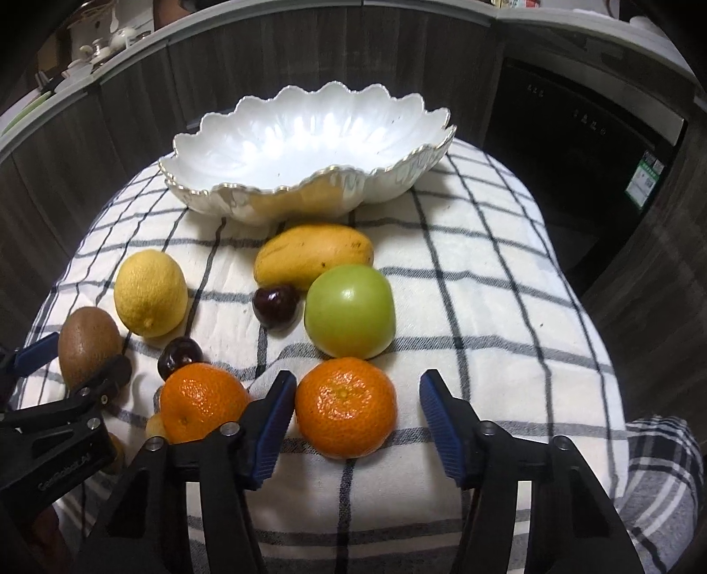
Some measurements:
Operator: The orange mandarin at 347,406 is how far from the camera, in inches? No need to be exact.
Robot: 4 in.
Operator: I'd like the distance from the camera to the lemon at 150,292. (in inches) No need to be exact.
Robot: 5 in.
Operator: Quick check: how far is the green apple at 349,311 from the white scalloped bowl at 309,150, in inches? No need to be exact.
Robot: 10 in.
